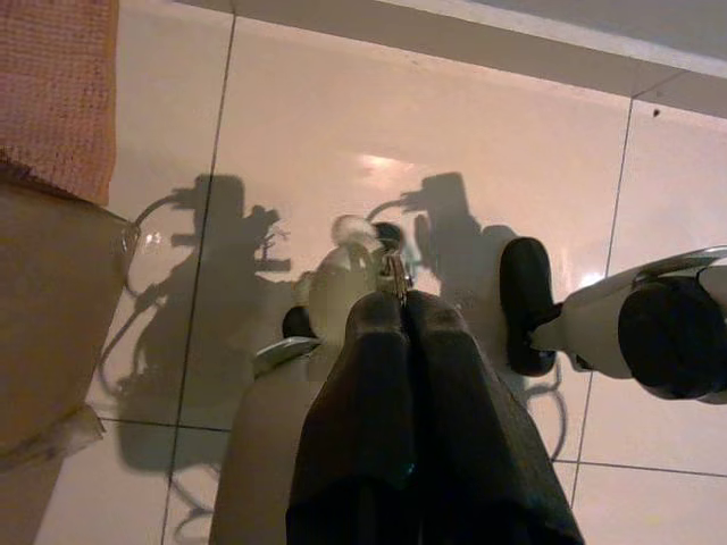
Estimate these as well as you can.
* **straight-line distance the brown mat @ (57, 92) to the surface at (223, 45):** 21.2 centimetres
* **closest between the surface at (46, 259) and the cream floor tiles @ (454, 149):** The surface at (46, 259)
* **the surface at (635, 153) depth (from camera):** 67.9 centimetres
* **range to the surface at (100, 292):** 52.9 centimetres
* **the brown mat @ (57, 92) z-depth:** 56.6 centimetres
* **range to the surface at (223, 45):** 59.4 centimetres
